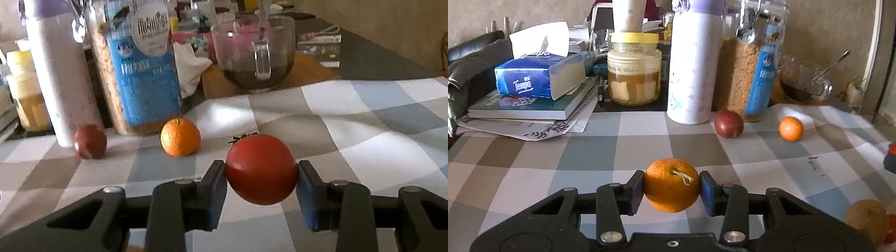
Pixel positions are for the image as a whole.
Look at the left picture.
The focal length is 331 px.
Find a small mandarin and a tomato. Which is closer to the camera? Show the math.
Small mandarin: at (180, 137), depth ≈ 29.6 cm
Tomato: at (261, 169), depth ≈ 12.8 cm
Compare the depths: 12.8 < 29.6
Answer: tomato
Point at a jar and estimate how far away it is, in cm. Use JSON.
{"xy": [135, 45], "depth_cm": 31.7}
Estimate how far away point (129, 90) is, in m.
0.327
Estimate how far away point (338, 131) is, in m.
0.308
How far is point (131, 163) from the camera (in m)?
0.298
